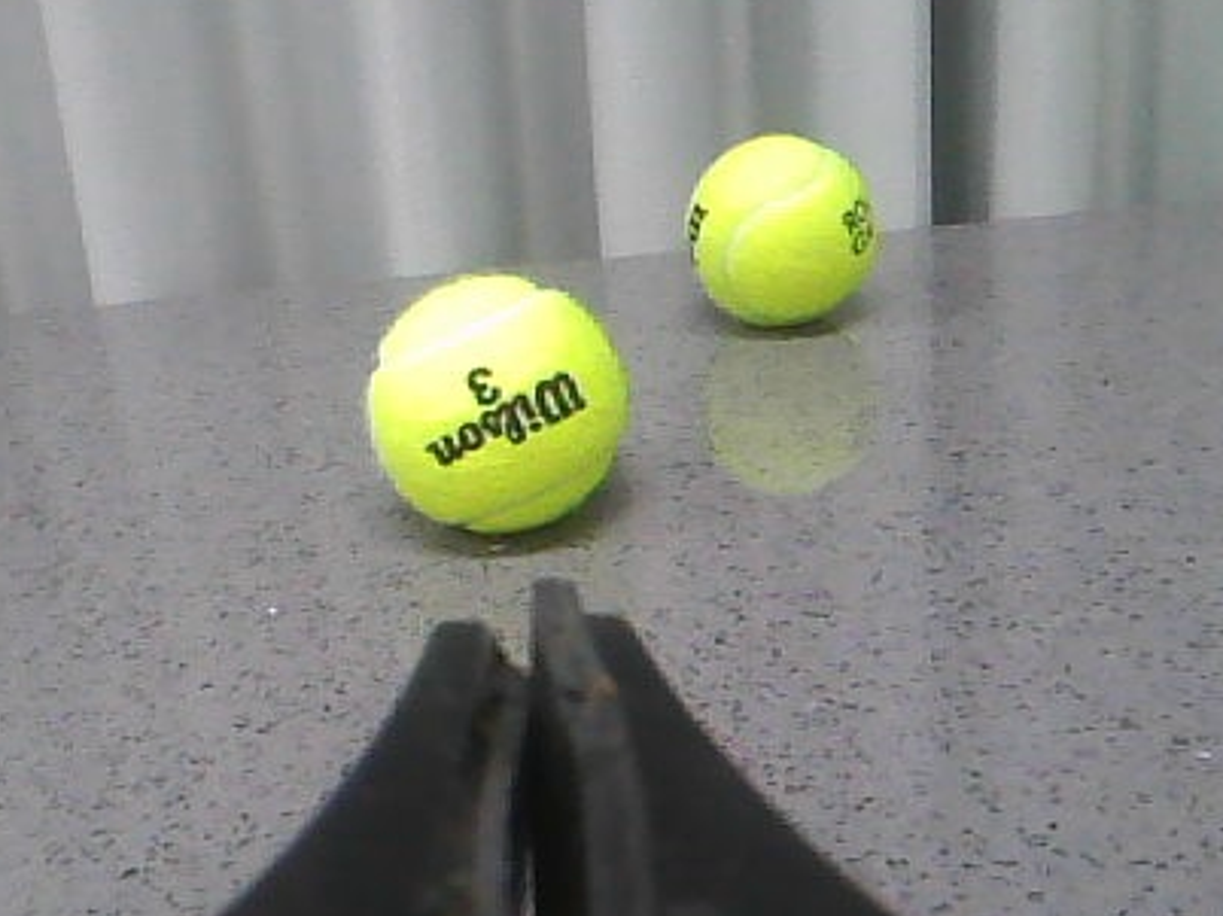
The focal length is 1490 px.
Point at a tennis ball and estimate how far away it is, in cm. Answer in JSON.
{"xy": [497, 400], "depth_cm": 36.6}
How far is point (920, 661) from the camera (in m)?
0.317
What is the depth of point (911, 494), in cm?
39.7
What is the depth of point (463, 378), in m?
0.369
